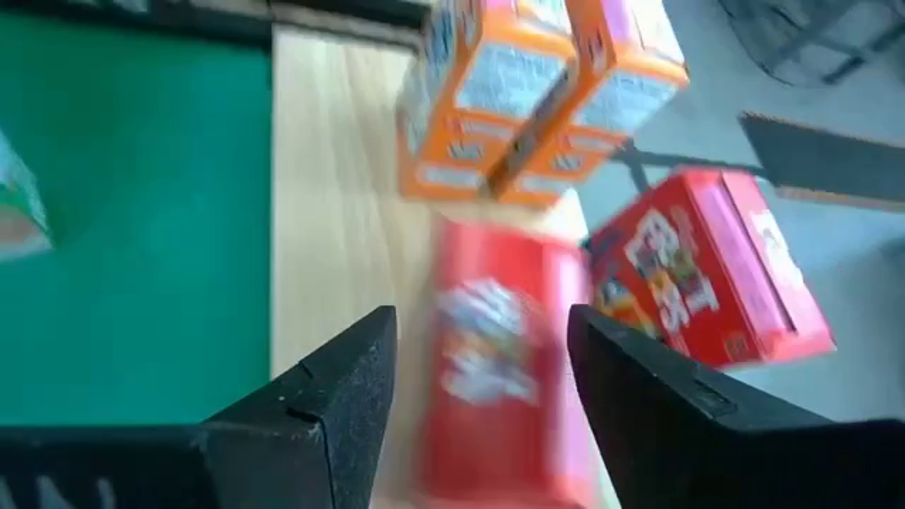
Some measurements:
Q1. From the viewpoint of someone looking out from the camera, is the green cereal box seen at column 23, row 221 on their left or right?
A1. left

Q2. If the robot shifts sideways to the camera's left, does it go toward or away from the red cereal box seen at column 696, row 275?
A2. away from

